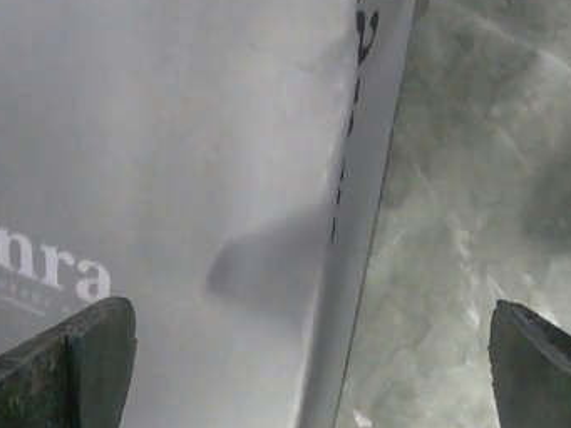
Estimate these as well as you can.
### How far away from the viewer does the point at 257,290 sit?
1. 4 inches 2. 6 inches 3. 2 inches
2

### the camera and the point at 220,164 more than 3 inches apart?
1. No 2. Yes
2

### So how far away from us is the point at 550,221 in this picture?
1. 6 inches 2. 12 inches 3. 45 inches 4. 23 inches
1

